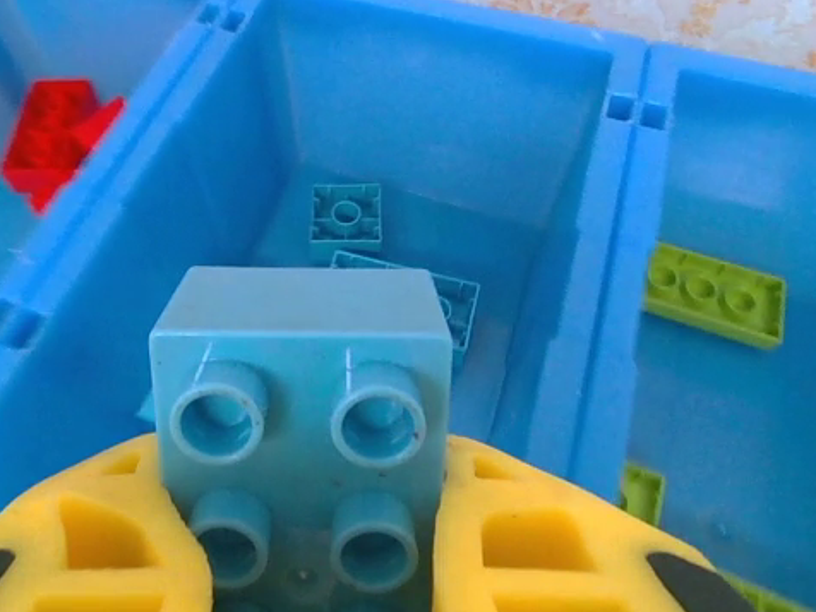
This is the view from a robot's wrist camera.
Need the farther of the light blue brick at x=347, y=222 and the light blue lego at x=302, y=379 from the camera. The more distant is the light blue brick.
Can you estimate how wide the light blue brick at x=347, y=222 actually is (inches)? It's about 1.2 inches across.
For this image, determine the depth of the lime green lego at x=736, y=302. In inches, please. Depth: 11.2 inches.
